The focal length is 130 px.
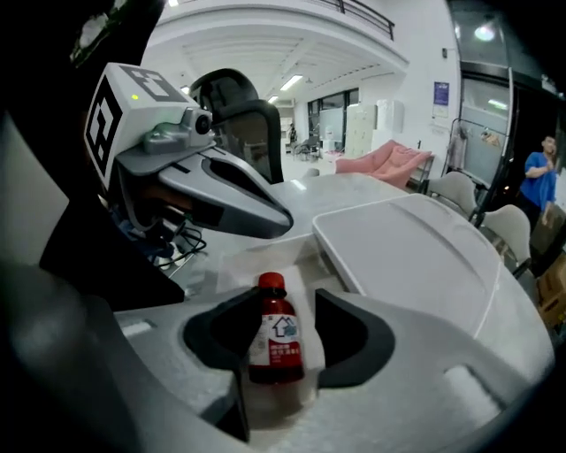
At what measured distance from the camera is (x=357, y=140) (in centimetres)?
277.7

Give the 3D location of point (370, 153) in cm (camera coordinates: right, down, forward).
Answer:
(91.7, -76.5, 123.8)

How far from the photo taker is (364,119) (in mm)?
2331

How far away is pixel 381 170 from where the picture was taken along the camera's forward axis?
45.47 inches

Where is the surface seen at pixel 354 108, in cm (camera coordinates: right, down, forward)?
(158.2, -273.6, 240.8)

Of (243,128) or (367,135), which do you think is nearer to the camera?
(243,128)

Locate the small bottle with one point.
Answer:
(275, 337)

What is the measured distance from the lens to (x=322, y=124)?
170.82 inches

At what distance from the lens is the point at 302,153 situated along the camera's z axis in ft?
16.536

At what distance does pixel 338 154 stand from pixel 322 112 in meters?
2.035

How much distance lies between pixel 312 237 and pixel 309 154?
5.502 metres

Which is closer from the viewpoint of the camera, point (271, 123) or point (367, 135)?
point (271, 123)

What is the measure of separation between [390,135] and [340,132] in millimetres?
2281

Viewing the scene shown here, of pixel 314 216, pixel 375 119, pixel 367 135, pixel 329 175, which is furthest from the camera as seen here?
pixel 367 135

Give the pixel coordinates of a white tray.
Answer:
(416, 257)

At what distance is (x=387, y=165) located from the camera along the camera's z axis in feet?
3.635

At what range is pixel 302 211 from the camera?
34.5 centimetres

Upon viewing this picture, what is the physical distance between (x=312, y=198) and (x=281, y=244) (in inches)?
10.09

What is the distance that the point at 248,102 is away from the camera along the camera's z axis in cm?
33.2
